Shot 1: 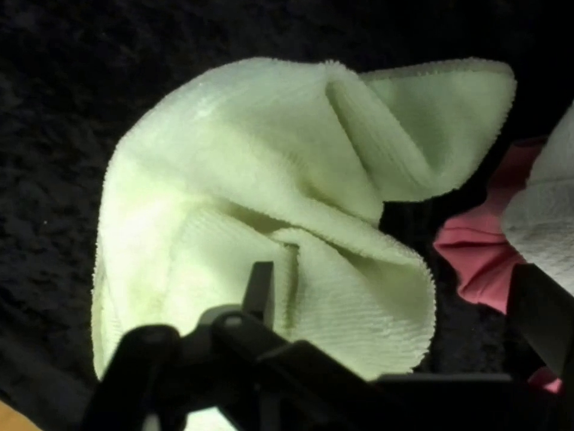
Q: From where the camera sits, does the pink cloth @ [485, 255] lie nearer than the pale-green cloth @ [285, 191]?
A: no
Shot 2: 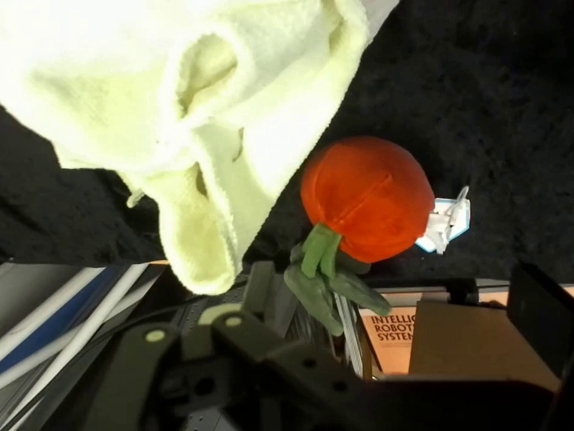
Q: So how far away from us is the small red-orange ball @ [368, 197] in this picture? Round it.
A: I'd say 25 cm.
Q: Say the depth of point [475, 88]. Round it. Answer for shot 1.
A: I'd say 15 cm.
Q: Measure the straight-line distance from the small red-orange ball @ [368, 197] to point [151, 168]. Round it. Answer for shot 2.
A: Just about 12 cm.
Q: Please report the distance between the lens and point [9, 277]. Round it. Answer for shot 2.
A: Roughly 124 cm.
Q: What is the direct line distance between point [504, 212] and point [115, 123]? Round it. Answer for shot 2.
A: Straight line: 25 cm.
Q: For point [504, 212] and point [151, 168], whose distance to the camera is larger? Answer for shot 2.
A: Point [504, 212], by depth.
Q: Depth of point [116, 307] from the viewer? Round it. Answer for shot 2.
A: I'd say 120 cm.
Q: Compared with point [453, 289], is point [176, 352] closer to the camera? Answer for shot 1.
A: yes
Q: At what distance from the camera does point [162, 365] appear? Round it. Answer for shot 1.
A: Looks like 10 cm.
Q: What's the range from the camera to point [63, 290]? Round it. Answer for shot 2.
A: Around 100 cm.
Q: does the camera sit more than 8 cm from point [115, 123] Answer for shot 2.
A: yes
